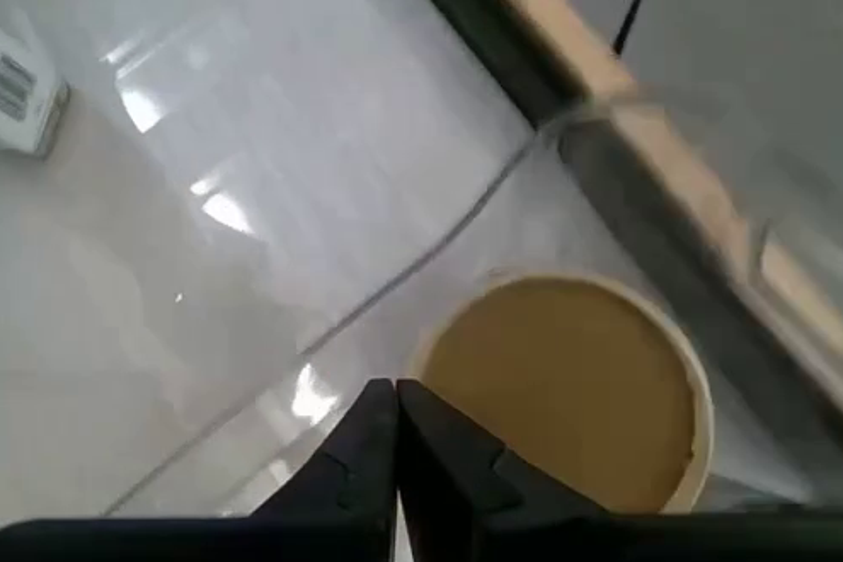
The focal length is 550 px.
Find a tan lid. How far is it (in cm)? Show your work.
Location: (574, 395)
Opposite edges: (474, 298), (709, 469)
Span in pixels = √((709 - 474)² + (469 - 298)²) = 291 px
True span ≈ 5.8 cm
Depth = focal length · true span / span in pixels = 550 · 5.8 / 291 = 11.0 cm
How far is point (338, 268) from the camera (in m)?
0.244
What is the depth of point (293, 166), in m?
0.255
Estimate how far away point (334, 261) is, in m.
0.245
